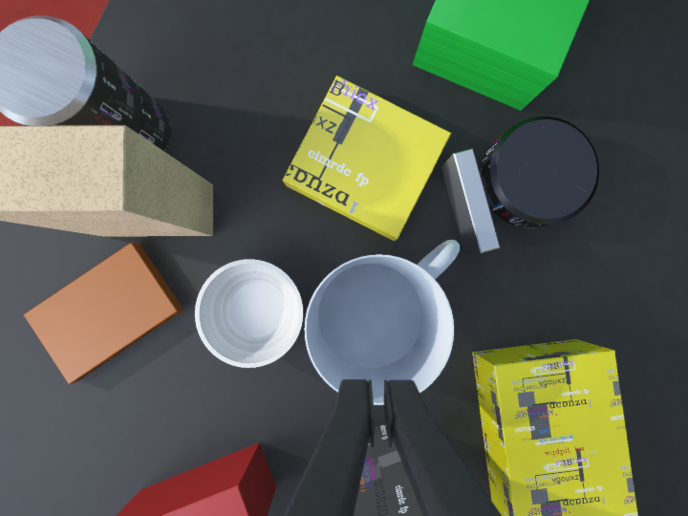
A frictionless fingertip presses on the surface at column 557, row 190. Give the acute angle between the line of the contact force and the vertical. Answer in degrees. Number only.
0
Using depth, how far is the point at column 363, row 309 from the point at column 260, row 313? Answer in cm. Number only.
8
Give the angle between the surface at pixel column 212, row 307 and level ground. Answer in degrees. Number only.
61
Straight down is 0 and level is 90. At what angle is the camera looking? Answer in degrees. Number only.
2
